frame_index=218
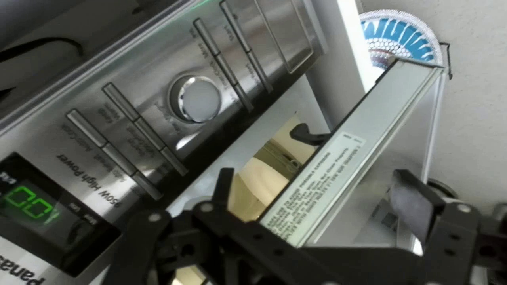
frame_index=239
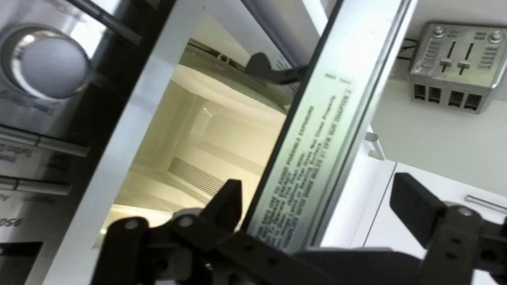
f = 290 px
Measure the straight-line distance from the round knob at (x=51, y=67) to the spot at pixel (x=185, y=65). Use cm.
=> 22.0 centimeters
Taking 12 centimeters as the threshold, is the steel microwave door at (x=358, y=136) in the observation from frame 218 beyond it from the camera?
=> Yes
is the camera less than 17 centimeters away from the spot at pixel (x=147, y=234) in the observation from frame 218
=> Yes
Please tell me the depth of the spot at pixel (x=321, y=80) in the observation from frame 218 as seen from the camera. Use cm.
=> 28.9 centimeters
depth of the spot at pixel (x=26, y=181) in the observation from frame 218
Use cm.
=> 13.4 centimeters
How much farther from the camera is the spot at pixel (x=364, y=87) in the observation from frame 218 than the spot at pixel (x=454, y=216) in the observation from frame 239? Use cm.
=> 15.6 centimeters
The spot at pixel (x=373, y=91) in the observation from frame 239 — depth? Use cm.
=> 12.8 centimeters
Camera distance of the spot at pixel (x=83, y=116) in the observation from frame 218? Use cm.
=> 14.3 centimeters
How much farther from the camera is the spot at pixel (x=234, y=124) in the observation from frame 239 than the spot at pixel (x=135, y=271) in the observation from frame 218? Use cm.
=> 47.6 centimeters
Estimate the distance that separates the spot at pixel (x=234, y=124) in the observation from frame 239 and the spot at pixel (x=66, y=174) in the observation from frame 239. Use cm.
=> 42.1 centimeters
